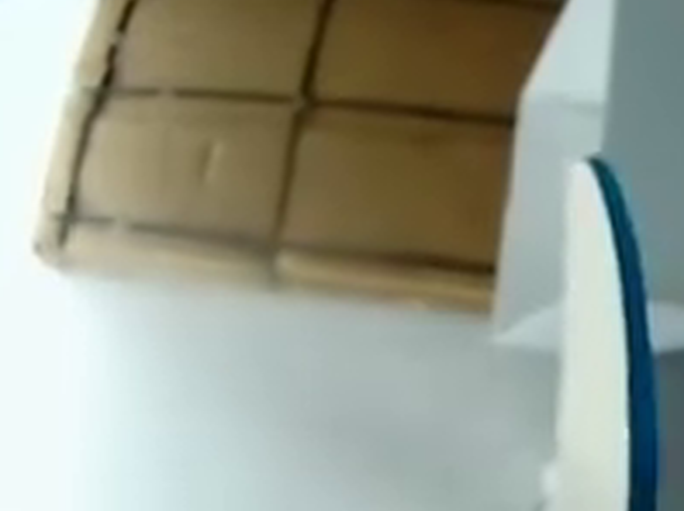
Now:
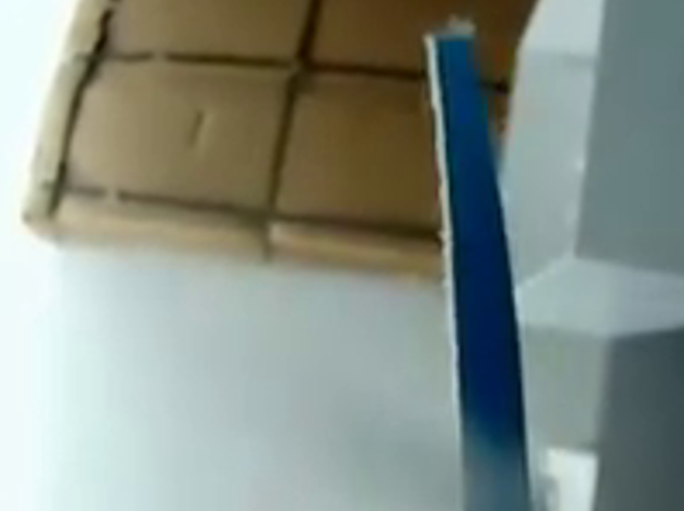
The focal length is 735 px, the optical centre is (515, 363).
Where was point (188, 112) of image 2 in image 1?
[195, 145]
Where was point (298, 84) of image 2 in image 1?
[302, 119]
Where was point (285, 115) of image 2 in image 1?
[289, 149]
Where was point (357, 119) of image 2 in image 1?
[360, 152]
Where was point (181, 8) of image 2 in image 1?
[186, 45]
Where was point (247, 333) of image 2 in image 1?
[254, 360]
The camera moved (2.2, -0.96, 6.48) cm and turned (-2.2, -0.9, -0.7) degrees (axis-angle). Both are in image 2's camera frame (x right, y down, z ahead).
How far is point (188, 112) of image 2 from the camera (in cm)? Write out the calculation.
Same point in image 1: (195, 145)
Lens distortion: too large to triangulate
Depth ≈ 141.7 cm
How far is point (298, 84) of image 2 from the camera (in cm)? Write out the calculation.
Same point in image 1: (302, 119)
Lens distortion: too large to triangulate
Depth ≈ 144.6 cm
